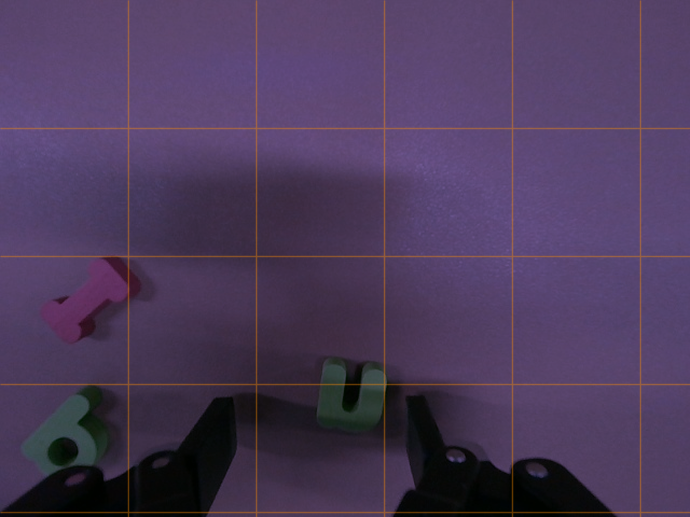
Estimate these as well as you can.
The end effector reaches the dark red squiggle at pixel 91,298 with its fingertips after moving 0.078 m to the left, 0.048 m up and 0.014 m back.
